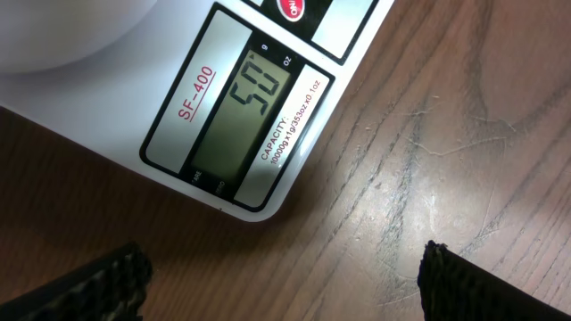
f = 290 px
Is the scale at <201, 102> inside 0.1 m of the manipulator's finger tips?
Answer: yes
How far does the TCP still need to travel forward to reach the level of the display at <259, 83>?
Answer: approx. 52 mm
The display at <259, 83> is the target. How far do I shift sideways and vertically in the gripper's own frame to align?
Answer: left by 11 mm, then up by 48 mm
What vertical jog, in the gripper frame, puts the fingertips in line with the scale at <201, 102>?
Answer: up by 42 mm
